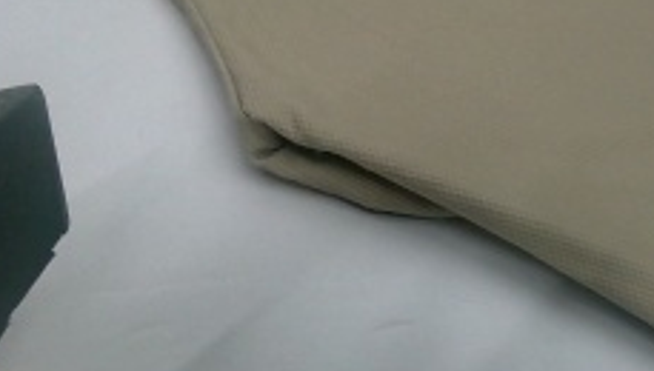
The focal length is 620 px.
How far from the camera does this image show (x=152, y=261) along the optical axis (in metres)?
0.132

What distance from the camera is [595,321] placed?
134mm

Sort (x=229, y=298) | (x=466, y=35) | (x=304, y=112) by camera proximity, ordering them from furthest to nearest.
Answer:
1. (x=466, y=35)
2. (x=304, y=112)
3. (x=229, y=298)

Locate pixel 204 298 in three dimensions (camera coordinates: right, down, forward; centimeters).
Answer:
(-2.5, 2.3, 12.9)

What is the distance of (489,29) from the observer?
0.178 metres

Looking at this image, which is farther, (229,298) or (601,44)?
(601,44)

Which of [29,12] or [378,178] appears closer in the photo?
[378,178]

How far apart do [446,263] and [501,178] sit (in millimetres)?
27

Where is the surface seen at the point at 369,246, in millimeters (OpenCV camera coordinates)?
(10, 13, 139)

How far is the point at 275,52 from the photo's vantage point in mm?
163

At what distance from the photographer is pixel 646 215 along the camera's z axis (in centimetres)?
14.6

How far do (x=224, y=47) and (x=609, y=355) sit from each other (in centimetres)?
11.7

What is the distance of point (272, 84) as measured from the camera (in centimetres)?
15.6

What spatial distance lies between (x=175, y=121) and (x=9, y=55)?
48 millimetres

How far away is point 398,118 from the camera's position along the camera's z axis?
6.11 inches

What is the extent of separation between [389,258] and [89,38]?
0.323 ft

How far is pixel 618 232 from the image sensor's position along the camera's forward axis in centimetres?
14.3

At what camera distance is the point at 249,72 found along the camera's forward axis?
0.517ft

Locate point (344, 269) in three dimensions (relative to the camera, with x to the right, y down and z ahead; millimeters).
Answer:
(4, 18, 135)

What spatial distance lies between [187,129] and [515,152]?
81mm

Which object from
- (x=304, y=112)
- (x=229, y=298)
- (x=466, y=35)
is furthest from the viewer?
(x=466, y=35)

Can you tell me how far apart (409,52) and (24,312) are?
11.2cm

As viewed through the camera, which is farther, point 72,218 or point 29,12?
point 29,12
